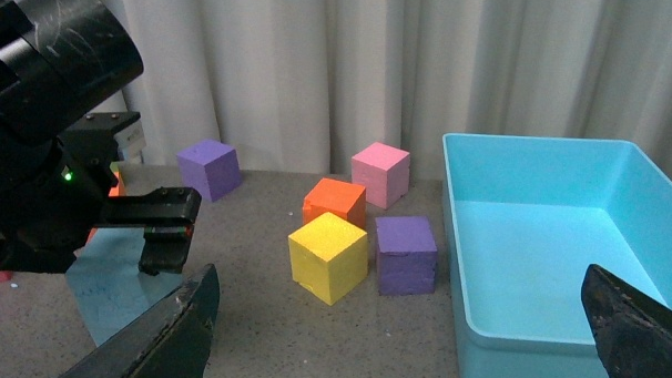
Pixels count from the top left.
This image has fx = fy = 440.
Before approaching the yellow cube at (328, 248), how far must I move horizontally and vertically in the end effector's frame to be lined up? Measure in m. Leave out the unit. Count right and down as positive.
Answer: [-0.035, 0.212]
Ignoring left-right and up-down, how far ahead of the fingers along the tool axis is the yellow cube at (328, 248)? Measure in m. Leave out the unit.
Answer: 0.269
